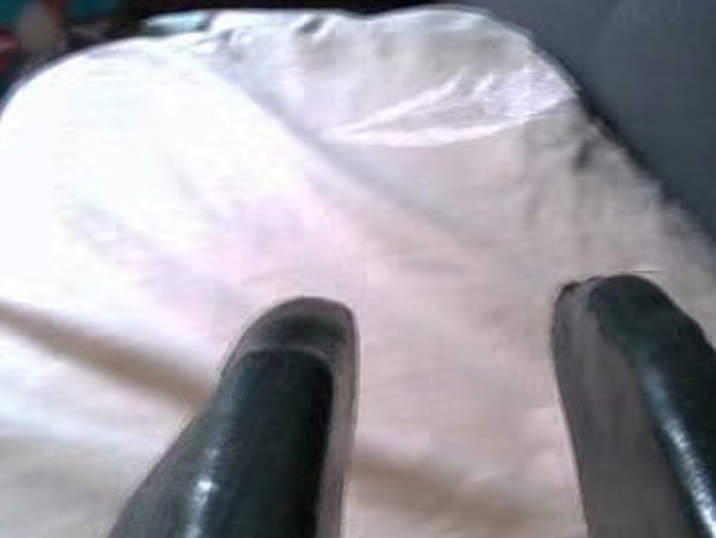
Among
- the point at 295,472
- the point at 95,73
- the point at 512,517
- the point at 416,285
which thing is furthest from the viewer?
the point at 95,73

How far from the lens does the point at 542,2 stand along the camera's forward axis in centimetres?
54.0

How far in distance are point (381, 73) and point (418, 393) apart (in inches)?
10.47

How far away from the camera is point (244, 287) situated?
0.300 m

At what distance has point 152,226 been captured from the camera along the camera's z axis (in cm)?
34.8

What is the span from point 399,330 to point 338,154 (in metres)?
0.139

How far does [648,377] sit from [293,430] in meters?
0.032

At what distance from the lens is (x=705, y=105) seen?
1.197ft

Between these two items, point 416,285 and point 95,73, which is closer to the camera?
point 416,285

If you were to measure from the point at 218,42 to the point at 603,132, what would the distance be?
0.273 meters

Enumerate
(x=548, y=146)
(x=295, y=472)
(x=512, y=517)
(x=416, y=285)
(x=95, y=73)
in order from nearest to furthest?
(x=295, y=472) → (x=512, y=517) → (x=416, y=285) → (x=548, y=146) → (x=95, y=73)

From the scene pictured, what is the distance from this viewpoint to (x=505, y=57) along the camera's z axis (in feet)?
1.550

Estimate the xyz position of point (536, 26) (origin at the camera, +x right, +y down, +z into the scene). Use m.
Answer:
(0.128, -0.172, 0.554)

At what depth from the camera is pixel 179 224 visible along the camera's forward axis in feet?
1.139

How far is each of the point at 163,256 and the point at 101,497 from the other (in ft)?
0.414

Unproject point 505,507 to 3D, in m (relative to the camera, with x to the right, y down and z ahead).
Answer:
(0.041, 0.066, 0.213)

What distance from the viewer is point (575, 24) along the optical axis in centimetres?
49.3

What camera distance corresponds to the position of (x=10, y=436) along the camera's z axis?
246 millimetres

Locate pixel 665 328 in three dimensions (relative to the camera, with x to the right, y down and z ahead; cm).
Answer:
(3.1, 0.6, 7.5)

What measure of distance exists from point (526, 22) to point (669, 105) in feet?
0.677

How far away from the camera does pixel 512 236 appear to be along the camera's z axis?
328mm

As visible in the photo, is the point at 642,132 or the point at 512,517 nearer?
the point at 512,517

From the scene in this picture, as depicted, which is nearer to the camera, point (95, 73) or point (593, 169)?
point (593, 169)
